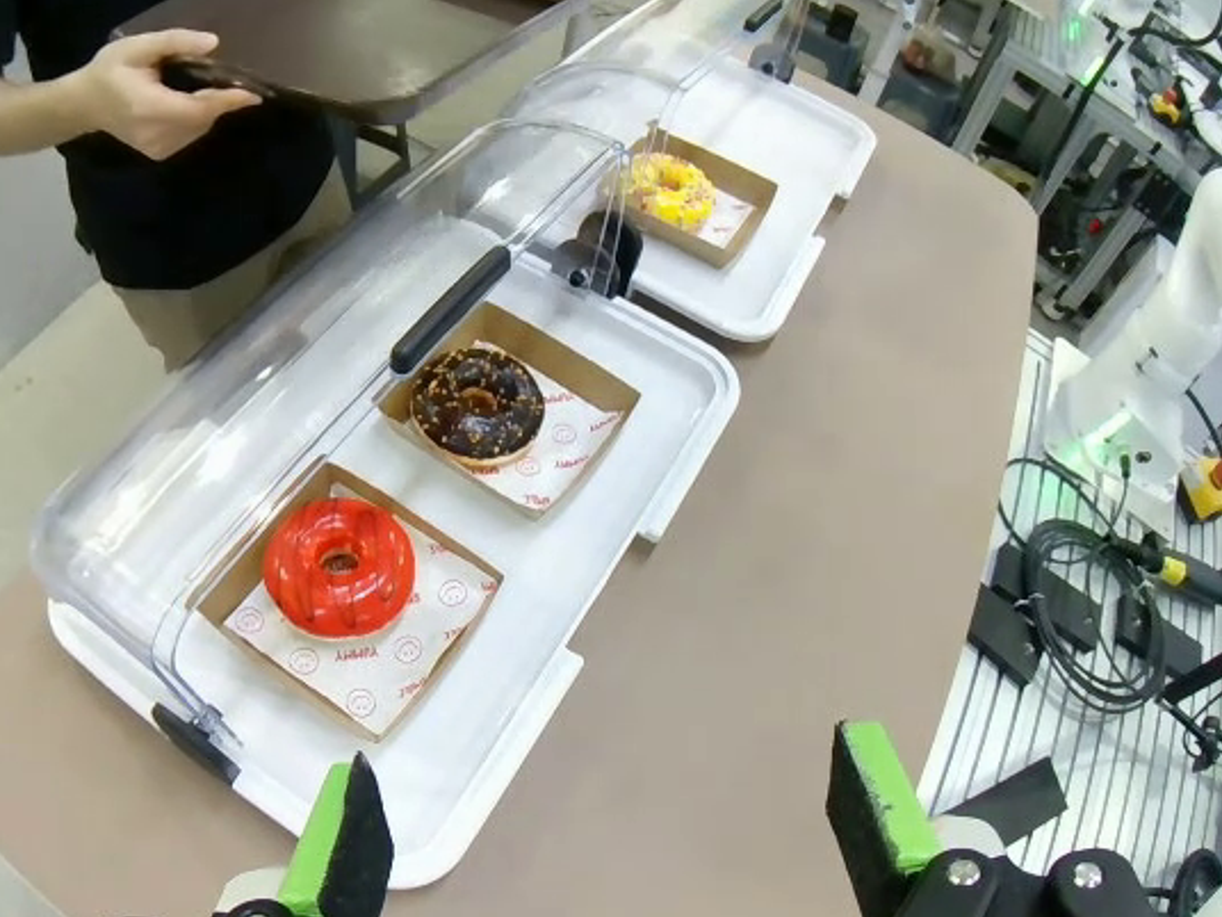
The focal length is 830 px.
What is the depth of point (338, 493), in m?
0.531
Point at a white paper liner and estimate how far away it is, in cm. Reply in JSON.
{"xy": [375, 676], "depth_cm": 48.5}
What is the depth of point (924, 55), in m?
2.149
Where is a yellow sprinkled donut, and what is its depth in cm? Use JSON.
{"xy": [673, 188], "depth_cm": 71.9}
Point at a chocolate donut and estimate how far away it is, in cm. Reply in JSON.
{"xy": [475, 398], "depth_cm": 56.8}
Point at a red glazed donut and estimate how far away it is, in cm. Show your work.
Position in the image: (338, 557)
Edge pixels: (263, 567), (413, 567)
Apparent size = 413 - 263 = 150 px
Real size ≈ 9.1 cm
Distance from the camera = focal length · real size / apparent size = 830 · 9.1 / 150 = 50.4 cm
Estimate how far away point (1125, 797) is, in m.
0.666
